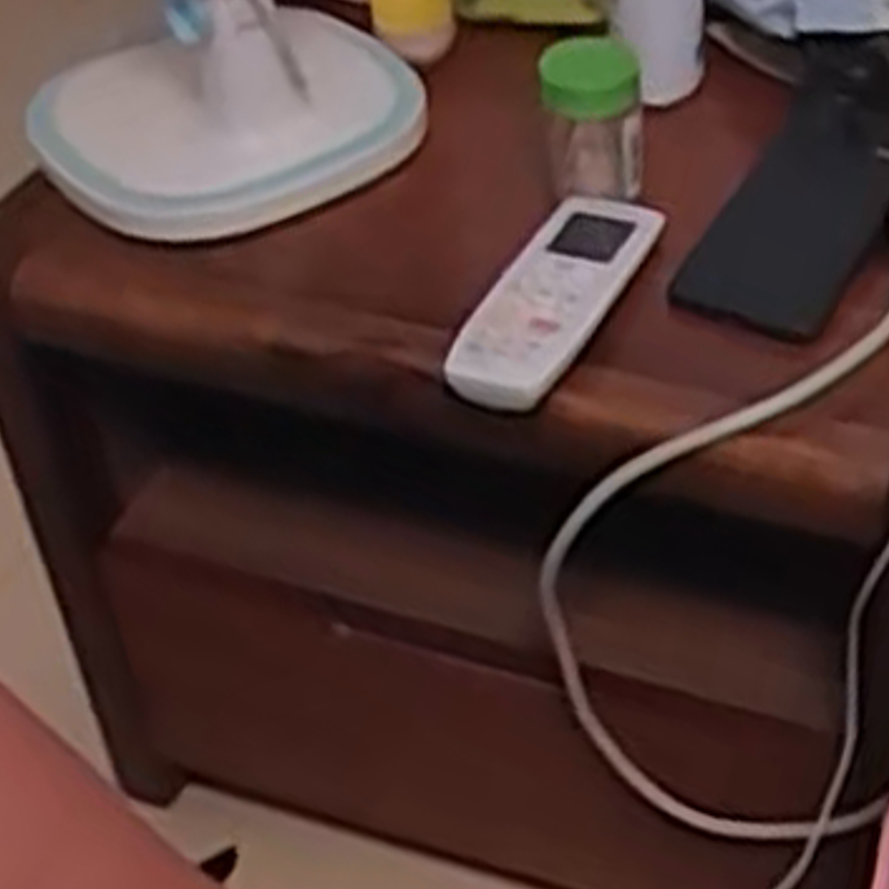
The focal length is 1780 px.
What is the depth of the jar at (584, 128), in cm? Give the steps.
Edges: (587, 35), (599, 198)
Real size across the view ≈ 8.0 cm
Apparent size = √((599 − 587)² + (198 − 35)²) = 163 px
Distance from the camera = focal length × real size ÷ apparent size = 1780 × 8.0 ÷ 163 = 87.4 cm
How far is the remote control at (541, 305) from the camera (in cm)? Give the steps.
Edges: (624, 202), (471, 404)
Real size across the view ≈ 11.5 cm
Apparent size = √((624 − 471)² + (404 − 202)²) = 253 px
Distance from the camera = focal length × real size ÷ apparent size = 1780 × 11.5 ÷ 253 = 80.9 cm
